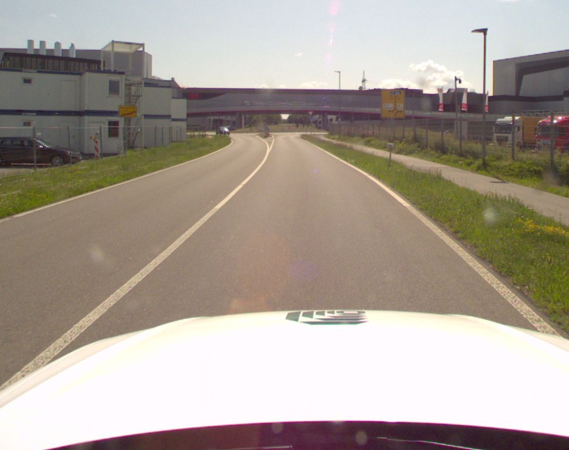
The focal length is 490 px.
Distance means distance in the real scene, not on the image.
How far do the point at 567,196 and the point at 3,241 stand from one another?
11.3m

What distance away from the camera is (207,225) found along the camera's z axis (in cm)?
805

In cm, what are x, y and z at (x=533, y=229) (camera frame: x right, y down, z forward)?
(343, 6, 661)

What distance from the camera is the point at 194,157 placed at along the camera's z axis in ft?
83.4

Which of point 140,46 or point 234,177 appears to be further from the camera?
point 140,46

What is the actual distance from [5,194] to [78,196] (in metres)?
1.52

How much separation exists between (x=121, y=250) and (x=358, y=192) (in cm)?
597

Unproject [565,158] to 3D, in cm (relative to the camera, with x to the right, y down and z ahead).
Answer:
(822, -188, 1356)

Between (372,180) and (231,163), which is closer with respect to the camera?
(372,180)

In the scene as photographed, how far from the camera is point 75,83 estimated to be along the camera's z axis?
33.6 meters

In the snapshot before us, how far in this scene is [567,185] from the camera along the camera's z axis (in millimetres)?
13278

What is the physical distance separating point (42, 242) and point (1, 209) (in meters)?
3.02

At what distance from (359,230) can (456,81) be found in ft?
81.8

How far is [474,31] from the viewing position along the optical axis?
16441 mm

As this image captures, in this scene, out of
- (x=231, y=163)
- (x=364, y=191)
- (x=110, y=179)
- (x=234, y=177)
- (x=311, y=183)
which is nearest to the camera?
(x=364, y=191)

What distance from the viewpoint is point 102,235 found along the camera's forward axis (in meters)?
7.55

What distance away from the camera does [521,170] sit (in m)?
14.8

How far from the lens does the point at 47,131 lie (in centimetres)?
3350

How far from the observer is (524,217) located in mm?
7710

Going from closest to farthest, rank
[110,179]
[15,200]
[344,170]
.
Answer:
[15,200] → [110,179] → [344,170]

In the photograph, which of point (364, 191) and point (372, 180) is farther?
point (372, 180)

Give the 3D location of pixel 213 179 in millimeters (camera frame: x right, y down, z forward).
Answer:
(-2115, -1395, 14999)

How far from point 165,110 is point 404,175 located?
34.7m
